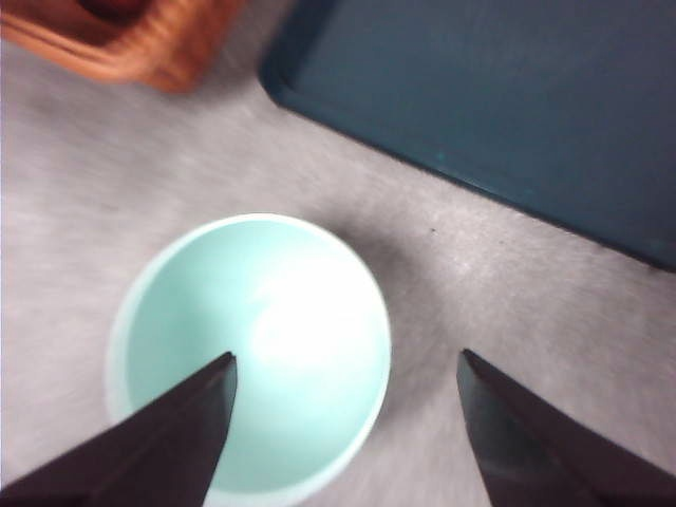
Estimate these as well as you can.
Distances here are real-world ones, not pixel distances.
d(the spot at (507,349), the spot at (502,267)):
1.6 inches
more distant: the spot at (369,128) or the spot at (507,349):
the spot at (369,128)
the spot at (369,128) / the spot at (645,40) distance:
5.9 inches
